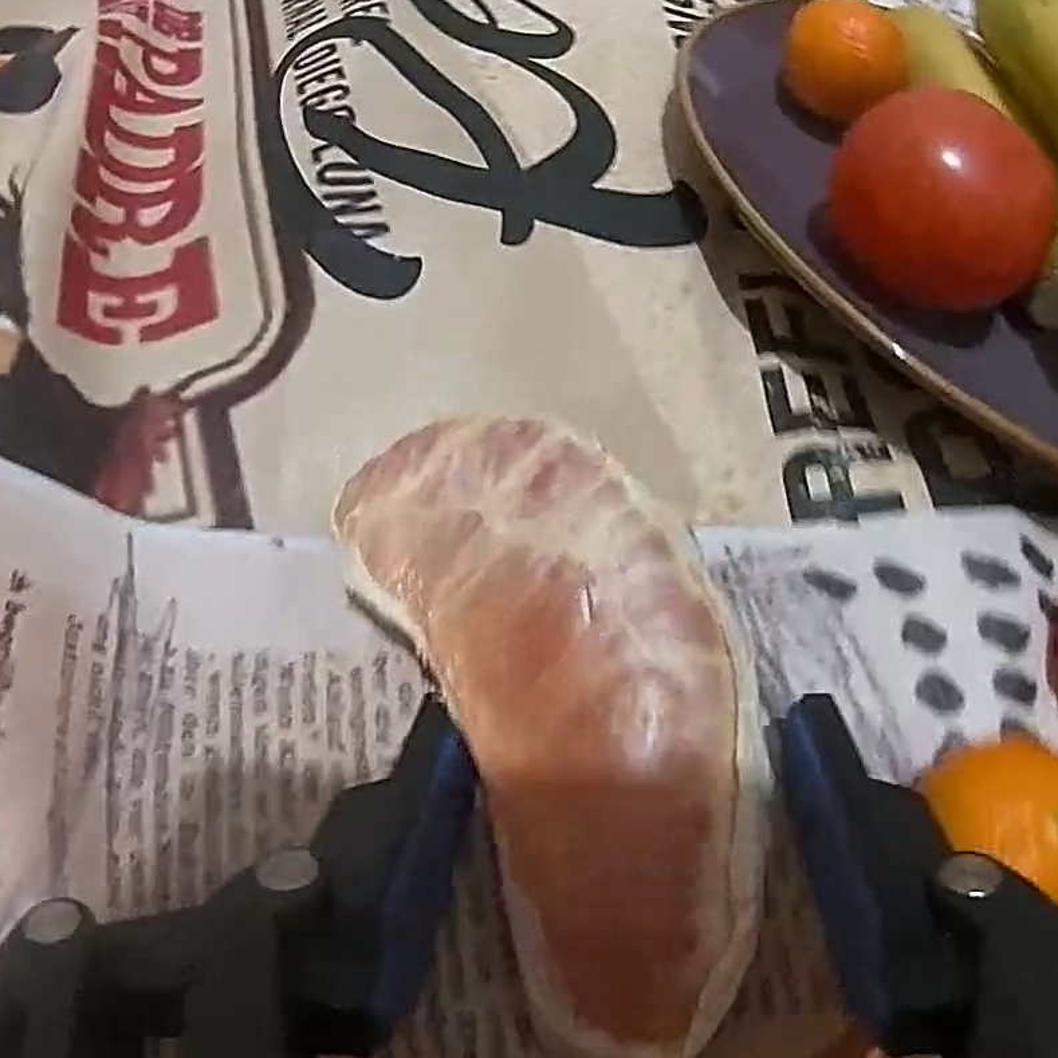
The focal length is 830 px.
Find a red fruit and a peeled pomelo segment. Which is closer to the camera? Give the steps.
Red fruit: pixel (940, 201), depth ~ 14.4 cm
Peeled pomelo segment: pixel (567, 618), depth ~ 11.2 cm
Comparison: 11.2 < 14.4
Closer to the camera: peeled pomelo segment
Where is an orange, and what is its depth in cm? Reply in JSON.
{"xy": [1007, 801], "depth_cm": 10.5}
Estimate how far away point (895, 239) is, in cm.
15.2
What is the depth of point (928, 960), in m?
0.067
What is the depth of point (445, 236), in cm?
16.5
